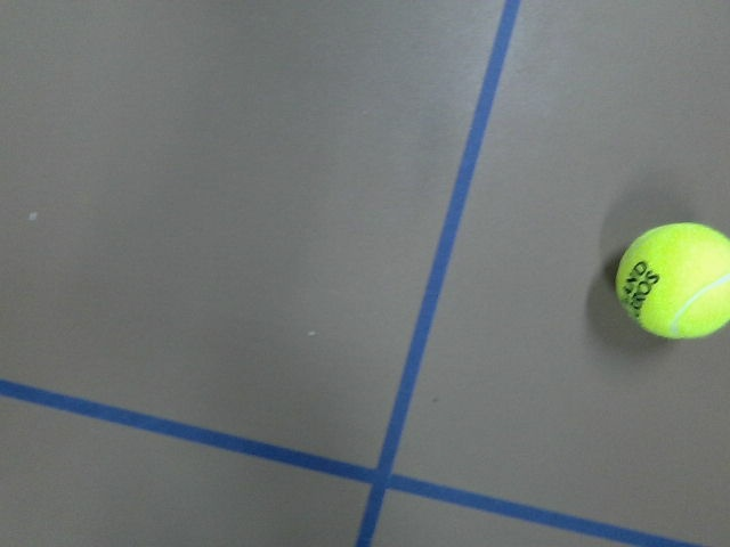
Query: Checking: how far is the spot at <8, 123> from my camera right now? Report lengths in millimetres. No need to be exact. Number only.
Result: 340
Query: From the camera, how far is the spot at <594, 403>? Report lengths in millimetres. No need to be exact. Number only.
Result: 352
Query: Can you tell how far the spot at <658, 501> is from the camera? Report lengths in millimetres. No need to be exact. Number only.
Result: 353
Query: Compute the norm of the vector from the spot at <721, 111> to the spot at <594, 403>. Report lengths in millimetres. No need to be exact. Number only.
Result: 217
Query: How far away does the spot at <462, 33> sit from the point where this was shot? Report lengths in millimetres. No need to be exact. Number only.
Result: 351
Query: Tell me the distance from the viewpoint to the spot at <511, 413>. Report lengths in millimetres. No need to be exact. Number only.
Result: 350
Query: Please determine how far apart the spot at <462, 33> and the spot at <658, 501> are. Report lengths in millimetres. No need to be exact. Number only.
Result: 342
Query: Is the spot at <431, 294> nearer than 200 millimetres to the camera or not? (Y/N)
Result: N
